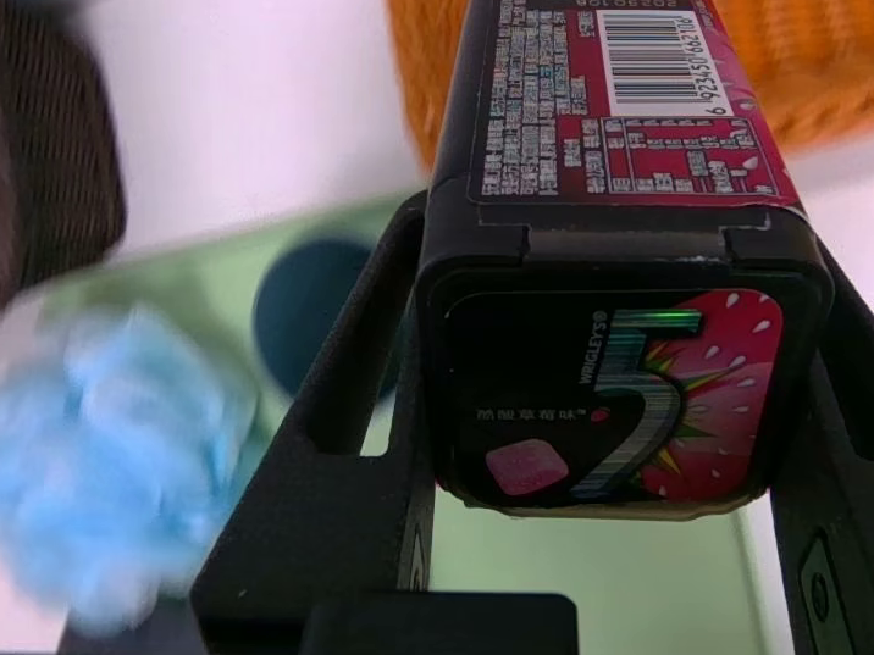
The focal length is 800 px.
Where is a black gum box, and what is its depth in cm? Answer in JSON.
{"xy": [624, 284], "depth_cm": 8.4}
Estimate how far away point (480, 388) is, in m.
0.094
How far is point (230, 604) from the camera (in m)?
0.069
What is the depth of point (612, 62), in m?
0.115
